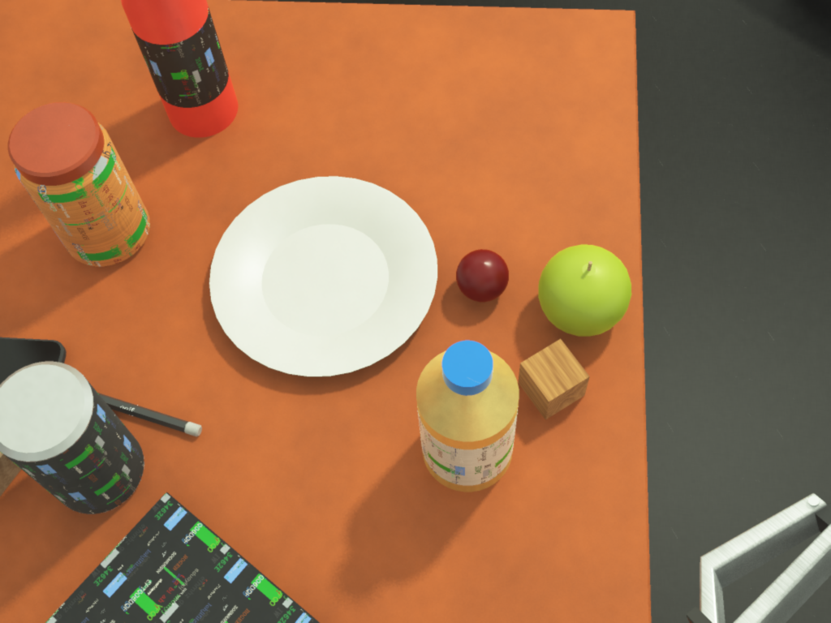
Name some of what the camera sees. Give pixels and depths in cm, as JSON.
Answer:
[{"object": "block", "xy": [553, 379], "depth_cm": 72.2}, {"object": "ball", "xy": [482, 275], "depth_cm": 75.9}]

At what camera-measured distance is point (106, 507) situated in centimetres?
71.8

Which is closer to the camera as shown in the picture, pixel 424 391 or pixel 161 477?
pixel 424 391

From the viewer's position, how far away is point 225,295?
788 mm

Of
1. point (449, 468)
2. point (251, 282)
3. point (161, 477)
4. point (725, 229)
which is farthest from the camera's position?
point (725, 229)

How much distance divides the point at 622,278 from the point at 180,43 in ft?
1.21

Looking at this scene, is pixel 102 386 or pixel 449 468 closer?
pixel 449 468

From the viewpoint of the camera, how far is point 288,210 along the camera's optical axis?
82.3 cm

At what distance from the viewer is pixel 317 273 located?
804 millimetres

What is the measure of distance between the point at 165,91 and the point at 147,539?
0.35 meters

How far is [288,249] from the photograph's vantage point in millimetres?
815

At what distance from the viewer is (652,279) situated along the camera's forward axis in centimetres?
168.8

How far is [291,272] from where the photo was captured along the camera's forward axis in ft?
2.64

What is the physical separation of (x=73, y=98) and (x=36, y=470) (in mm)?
389

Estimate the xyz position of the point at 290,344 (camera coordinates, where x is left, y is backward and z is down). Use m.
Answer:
(0.093, -0.771, 0.024)

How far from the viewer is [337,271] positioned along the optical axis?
80.4cm

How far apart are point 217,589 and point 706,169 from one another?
1.33 m

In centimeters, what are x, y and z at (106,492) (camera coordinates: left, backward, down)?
(20.8, -70.0, 12.2)
